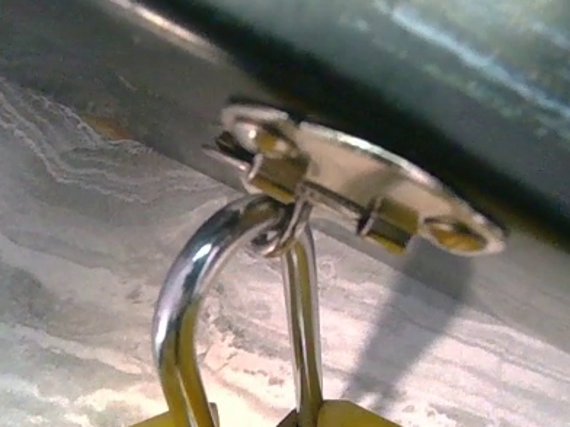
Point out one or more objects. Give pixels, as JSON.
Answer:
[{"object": "little metal hasp", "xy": [383, 188]}, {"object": "padlock", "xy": [172, 340]}]

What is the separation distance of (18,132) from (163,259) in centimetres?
3.8

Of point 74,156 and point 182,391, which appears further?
point 74,156

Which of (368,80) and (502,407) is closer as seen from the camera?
(368,80)

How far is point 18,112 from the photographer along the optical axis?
0.11 metres

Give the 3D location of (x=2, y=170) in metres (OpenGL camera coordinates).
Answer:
(-0.056, 0.008, -0.109)

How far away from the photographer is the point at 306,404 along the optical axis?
3.77 inches

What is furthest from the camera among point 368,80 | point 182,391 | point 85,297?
point 85,297

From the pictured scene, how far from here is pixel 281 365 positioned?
0.12 metres

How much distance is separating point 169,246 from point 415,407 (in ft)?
0.21

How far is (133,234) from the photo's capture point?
114 millimetres

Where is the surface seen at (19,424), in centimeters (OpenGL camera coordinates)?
(-5.2, -4.2, -10.9)

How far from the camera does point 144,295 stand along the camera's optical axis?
0.11 m

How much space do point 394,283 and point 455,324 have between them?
0.66 inches

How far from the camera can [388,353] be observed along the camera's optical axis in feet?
0.41

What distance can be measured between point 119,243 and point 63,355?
0.03 m

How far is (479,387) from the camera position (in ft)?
0.42

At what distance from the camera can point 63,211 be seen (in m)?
0.11
